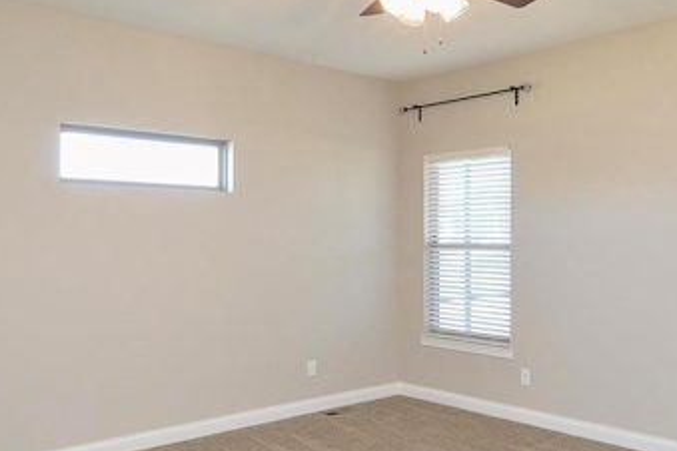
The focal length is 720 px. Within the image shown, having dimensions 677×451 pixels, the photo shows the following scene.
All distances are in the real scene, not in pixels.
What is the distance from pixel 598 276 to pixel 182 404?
9.87ft

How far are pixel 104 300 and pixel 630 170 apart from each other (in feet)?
11.7

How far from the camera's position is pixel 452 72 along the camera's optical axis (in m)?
5.98

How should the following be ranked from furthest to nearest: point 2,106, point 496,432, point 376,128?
point 376,128, point 496,432, point 2,106

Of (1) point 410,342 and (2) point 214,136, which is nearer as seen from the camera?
(2) point 214,136

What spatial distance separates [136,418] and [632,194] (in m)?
3.61

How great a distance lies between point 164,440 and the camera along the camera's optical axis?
491cm

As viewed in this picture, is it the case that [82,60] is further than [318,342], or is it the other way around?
[318,342]

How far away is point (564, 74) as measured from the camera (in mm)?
5139

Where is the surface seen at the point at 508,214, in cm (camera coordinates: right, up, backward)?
(134, 9, -559)

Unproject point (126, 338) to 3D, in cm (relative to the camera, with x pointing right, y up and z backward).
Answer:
(-137, -73, -479)

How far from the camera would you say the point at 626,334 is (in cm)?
478

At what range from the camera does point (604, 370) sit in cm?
490

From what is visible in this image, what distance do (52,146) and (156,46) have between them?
1.00m

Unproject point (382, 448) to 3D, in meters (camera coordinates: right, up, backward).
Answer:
(0.29, -1.46, -4.77)

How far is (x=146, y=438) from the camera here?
4.84 m

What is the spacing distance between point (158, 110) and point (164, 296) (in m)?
1.27

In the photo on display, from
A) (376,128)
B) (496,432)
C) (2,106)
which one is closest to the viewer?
(2,106)

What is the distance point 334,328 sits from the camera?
19.6 feet

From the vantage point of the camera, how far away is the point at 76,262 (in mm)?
4596

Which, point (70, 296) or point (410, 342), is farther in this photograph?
point (410, 342)

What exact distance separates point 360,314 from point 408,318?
1.56 ft

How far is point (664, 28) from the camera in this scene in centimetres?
454
